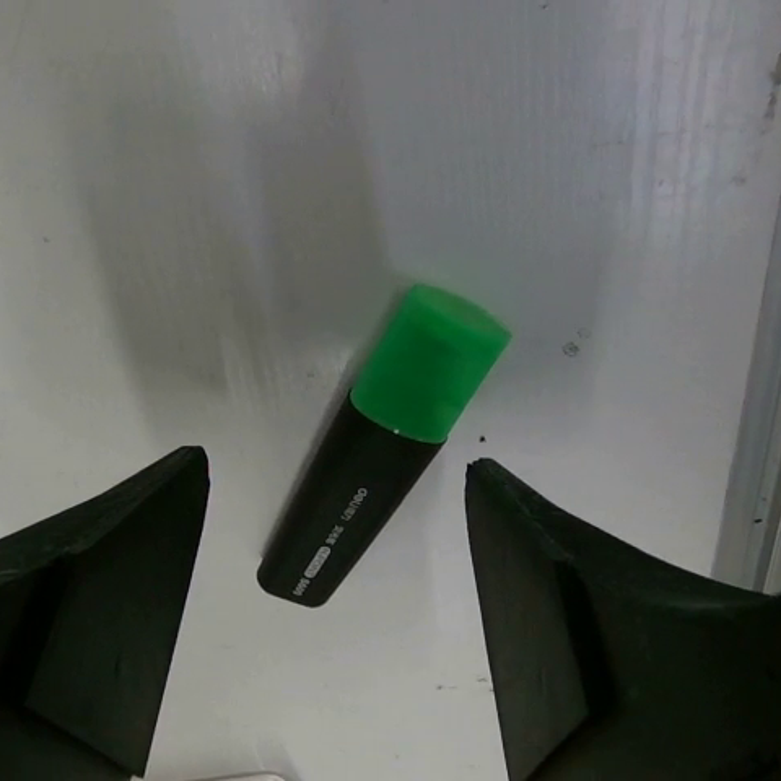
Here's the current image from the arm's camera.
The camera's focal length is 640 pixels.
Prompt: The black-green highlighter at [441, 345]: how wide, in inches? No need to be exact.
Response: About 1 inch

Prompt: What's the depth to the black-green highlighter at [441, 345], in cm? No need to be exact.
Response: About 14 centimeters

